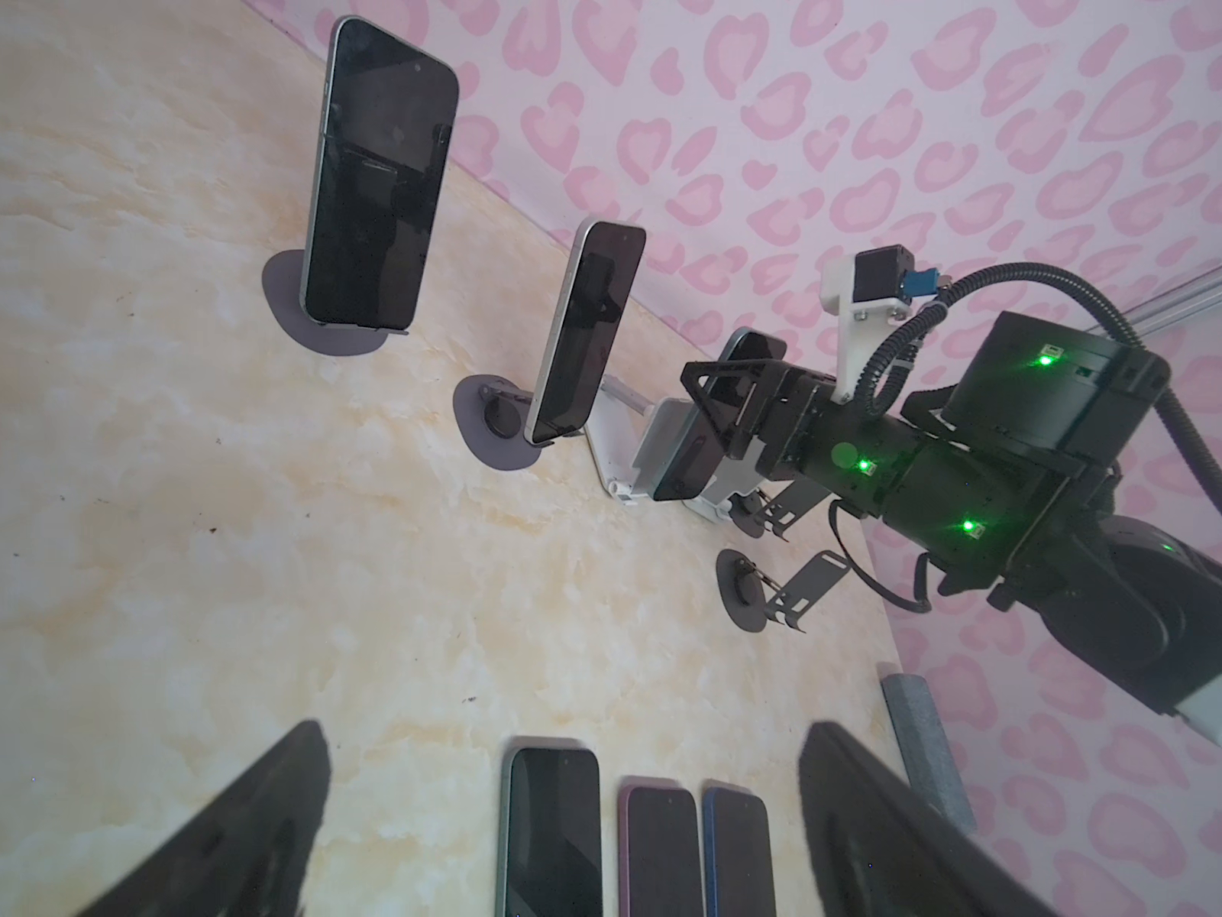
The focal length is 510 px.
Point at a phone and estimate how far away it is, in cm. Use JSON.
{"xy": [391, 97], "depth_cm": 27.4}
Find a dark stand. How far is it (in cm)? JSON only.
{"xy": [279, 291], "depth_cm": 34.5}
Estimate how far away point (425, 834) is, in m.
0.270
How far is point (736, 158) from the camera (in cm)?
55.4
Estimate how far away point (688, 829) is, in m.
0.365
